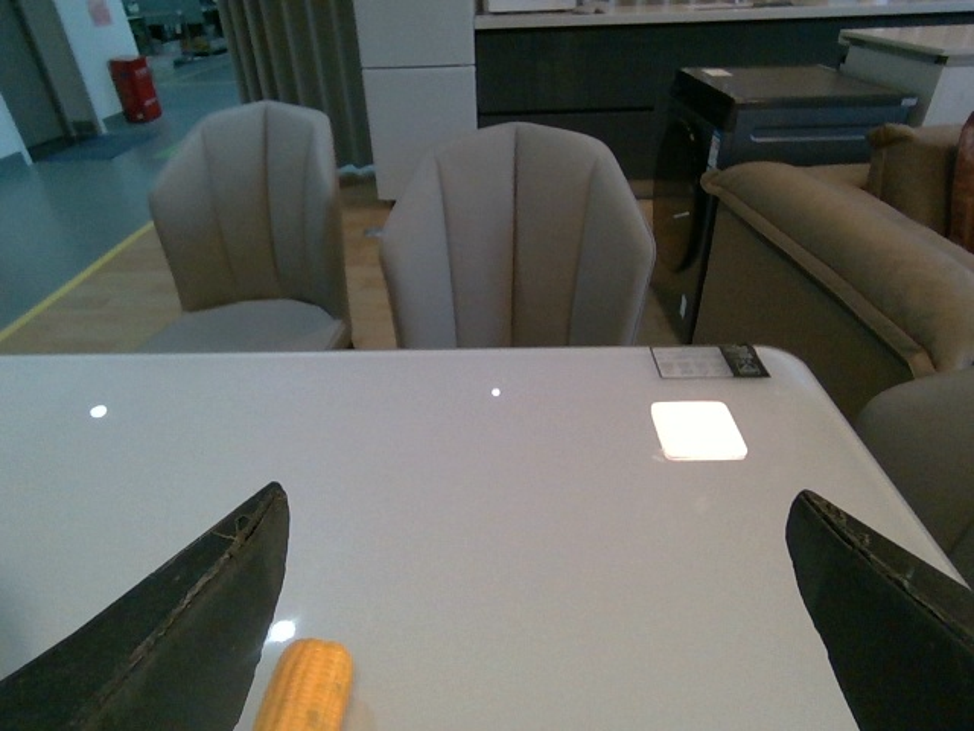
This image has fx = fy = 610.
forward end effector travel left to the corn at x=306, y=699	14.6 cm.
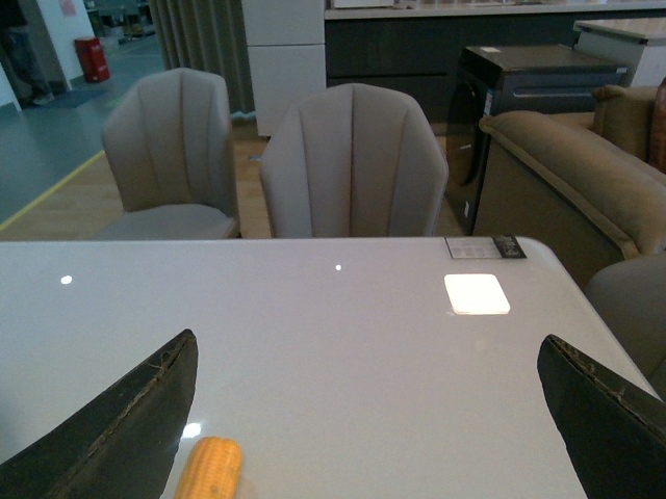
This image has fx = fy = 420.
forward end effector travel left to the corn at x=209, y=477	14.6 cm.
